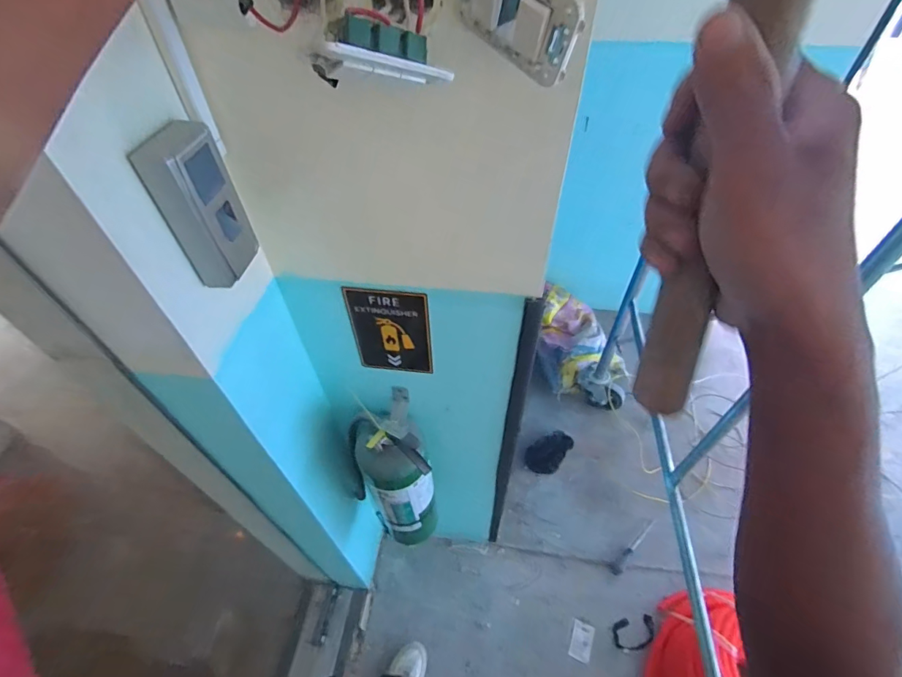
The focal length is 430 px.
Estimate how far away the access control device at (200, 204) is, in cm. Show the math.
Edges: (158, 129), (244, 273)
Physical size: about 17.1 cm
Size in the image = sqrt((244 - 158)^2 + (273 - 129)^2) = 168 px
Distance = focal length * physical size / size in the image = 430 * 17.1 / 168 = 43.8 cm
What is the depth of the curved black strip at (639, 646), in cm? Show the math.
Edges: (611, 631), (655, 631)
Physical size: about 12.6 cm
Size in the image = 655 - 611 = 44 px
Distance = focal length * physical size / size in the image = 430 * 12.6 / 44 = 123.1 cm
